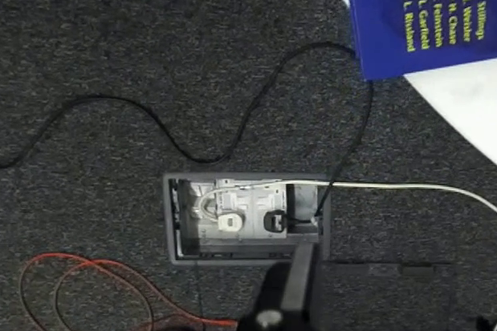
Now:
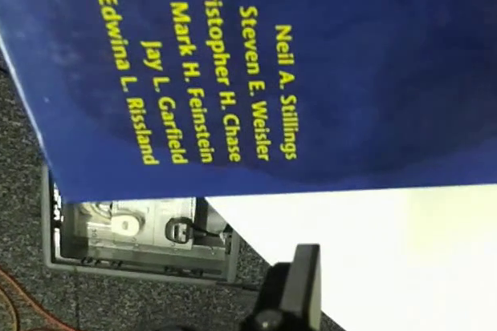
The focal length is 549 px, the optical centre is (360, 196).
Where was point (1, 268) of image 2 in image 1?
[135, 270]
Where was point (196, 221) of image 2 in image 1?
[288, 212]
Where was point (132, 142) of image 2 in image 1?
[404, 38]
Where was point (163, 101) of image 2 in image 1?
[422, 13]
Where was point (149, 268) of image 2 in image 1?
[256, 255]
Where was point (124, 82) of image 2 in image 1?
[405, 5]
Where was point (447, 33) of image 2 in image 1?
out of view
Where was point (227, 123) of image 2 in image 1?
[451, 22]
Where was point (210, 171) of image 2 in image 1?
[439, 51]
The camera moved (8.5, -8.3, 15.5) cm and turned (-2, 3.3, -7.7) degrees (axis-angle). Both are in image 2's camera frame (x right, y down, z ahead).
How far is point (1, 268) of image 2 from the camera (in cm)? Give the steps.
Match in image 1: (135, 270)
Lens distortion: small
With the camera's turn undone = (135, 270) rotated by (2, -3.3, 7.7) degrees = (91, 219)
Shift in x = 91 - 1 = 90 px
Pixels from centre = 91 - 360 = -269 px
Depth = (focal length * move right - pixels from centre * move ahead) / shift = (549 * 8.5 - (-269) * 15.5) / 90 = (4666.5 - (-4169.5)) / 90 = 8836 / 90 = 98.2 cm
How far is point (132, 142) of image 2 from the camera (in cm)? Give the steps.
Match in image 1: (404, 38)
Lens distortion: small
With the camera's turn undone = (404, 38) rotated by (2, -3.3, 7.7) degrees = (395, 23)
Shift in x = 395 - 132 = 263 px
Pixels from centre = 395 - 360 = 35 px
Depth = (focal length * move right - pixels from centre * move ahead) / shift = (549 * 8.5 - 35 * 15.5) / 263 = (4666.5 - 542.5) / 263 = 4124 / 263 = 15.7 cm
